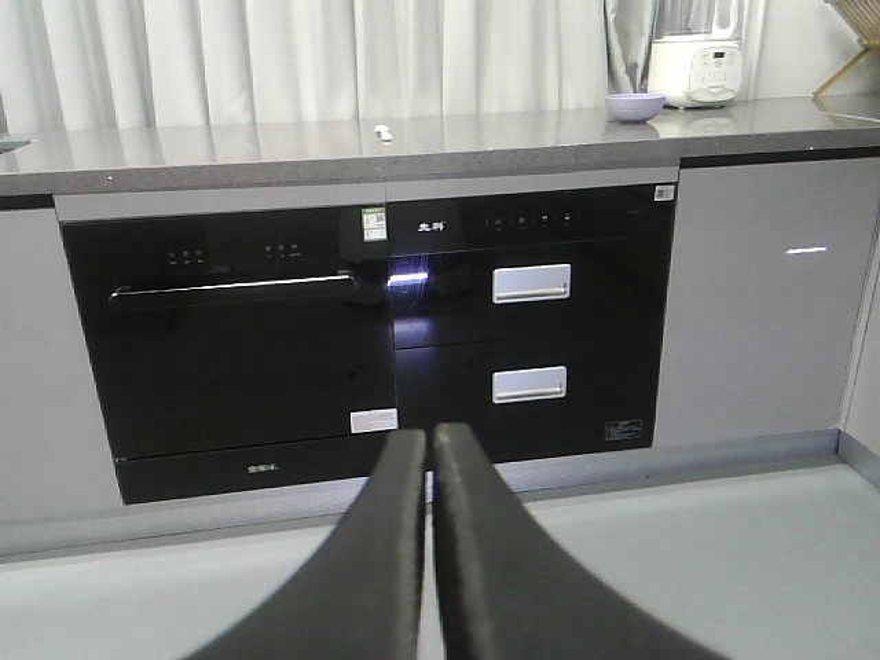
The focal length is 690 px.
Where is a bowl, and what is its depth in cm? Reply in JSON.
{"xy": [640, 106], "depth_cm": 155.4}
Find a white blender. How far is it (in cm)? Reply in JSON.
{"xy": [695, 68], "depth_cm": 167.7}
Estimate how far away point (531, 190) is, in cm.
131.4
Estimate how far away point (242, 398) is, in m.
1.40
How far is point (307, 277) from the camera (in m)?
1.33
